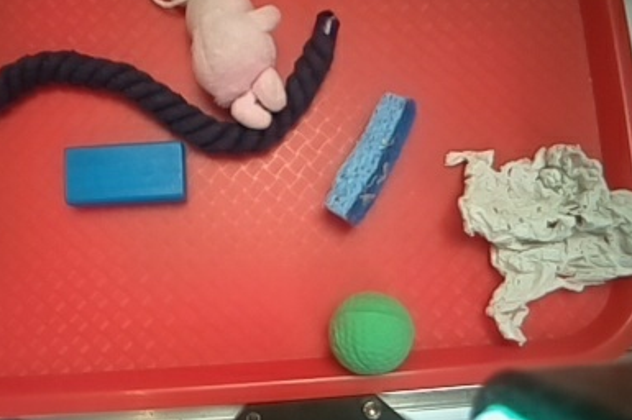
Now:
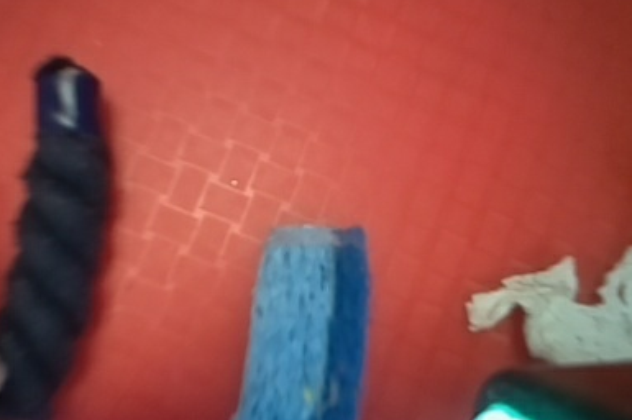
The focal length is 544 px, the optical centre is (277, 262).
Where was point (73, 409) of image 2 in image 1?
[288, 137]
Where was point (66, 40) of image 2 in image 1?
[329, 5]
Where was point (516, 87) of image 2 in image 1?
[496, 82]
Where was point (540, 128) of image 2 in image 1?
[500, 101]
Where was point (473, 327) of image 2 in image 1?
[446, 163]
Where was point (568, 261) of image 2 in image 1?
[491, 151]
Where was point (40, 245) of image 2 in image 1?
[305, 70]
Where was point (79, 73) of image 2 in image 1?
[337, 18]
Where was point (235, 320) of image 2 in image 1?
[358, 128]
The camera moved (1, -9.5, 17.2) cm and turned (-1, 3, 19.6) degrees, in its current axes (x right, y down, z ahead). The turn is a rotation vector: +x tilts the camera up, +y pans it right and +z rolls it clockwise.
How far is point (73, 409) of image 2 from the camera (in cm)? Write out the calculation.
Match in image 1: (288, 137)
Lens distortion: small
Corrected for the turn = (288, 137) rotated by (1, -3, -19.6) degrees = (216, 135)
Shift in y = 135 − 409 = -274 px
Pixels from centre = 135 − 262 = -127 px
Depth = (focal length × move down − pixels from centre × move ahead) / shift = (544 × (-9.5) − (-127) × 17.2) / (-274) = (-5168 − (-2184.4)) / (-274) = -2983.6 / (-274) = 10.9 cm
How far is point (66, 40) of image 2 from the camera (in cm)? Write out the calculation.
Match in image 1: (329, 5)
Lens distortion: small
Corrected for the turn = (329, 5) rotated by (1, -3, -19.6) degrees = (210, -4)
Shift in x = 210 − 66 = 144 px
Pixels from centre = 210 − 277 = -67 px
Depth = (focal length × move right − pixels from centre × move ahead) / shift = (544 × 1 − (-67) × 17.2) / 144 = (544 − (-1152.4)) / 144 = 1696.4 / 144 = 11.8 cm
